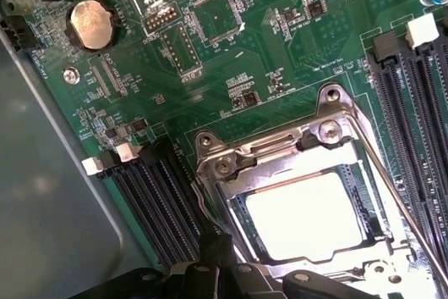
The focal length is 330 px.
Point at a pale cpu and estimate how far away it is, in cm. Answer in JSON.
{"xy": [306, 216], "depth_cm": 14.5}
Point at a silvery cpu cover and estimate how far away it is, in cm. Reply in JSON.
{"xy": [297, 152], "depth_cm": 13.5}
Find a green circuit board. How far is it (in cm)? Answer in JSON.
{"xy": [256, 44], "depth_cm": 12.9}
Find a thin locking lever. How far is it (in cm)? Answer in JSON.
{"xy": [401, 204], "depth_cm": 11.3}
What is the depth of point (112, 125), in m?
0.16
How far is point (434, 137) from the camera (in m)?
0.12
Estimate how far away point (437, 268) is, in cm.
14.4
